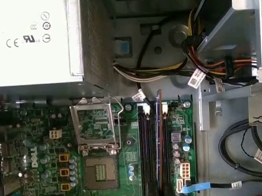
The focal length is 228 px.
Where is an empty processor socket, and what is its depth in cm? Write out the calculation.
Pixel: (99, 171)
Edge pixels: (85, 173), (117, 172)
Size in pixels = sqrt((117 - 85)**2 + (173 - 172)**2) = 32 px
Actual size ~ 4.0 cm
Depth = focal length * actual size / size in pixels = 228 * 4.0 / 32 = 28.5 cm
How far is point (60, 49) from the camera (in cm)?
13.8
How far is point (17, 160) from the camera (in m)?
0.29
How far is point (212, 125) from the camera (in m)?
0.29
